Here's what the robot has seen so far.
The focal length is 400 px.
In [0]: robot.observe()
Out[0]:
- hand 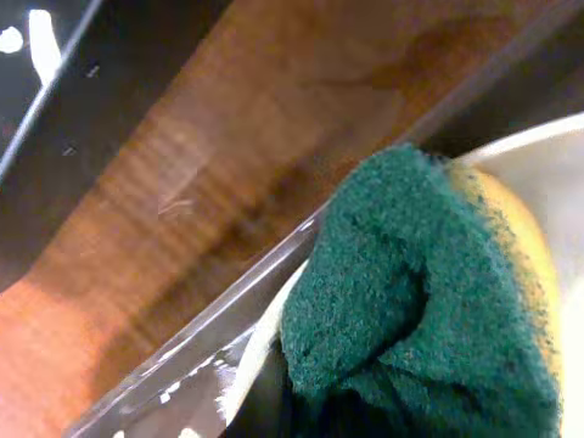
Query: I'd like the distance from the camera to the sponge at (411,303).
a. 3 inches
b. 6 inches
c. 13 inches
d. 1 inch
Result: a.
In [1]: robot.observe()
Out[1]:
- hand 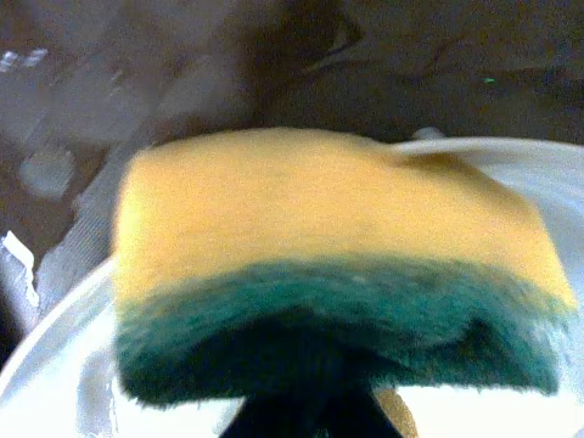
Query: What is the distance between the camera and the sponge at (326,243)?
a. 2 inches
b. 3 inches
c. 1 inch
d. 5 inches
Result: b.
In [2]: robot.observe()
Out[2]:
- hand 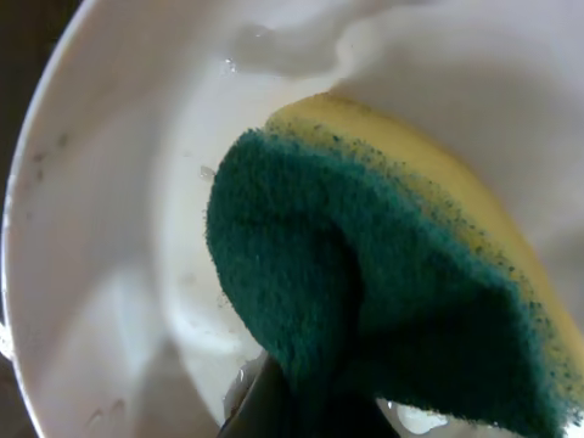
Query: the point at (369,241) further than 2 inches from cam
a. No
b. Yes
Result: b.
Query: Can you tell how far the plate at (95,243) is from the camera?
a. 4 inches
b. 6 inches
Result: a.
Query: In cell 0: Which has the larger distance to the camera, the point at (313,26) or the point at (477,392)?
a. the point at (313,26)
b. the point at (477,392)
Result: a.
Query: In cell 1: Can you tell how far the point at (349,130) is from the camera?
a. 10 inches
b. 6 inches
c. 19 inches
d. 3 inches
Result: d.
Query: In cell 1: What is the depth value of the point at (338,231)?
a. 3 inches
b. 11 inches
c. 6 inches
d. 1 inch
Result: a.
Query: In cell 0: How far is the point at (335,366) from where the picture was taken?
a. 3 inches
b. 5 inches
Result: a.
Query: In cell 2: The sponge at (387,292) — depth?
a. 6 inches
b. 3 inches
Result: b.
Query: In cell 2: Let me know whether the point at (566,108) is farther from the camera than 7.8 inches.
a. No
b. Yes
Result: a.
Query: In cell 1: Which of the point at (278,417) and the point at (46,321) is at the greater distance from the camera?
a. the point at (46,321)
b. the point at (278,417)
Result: a.
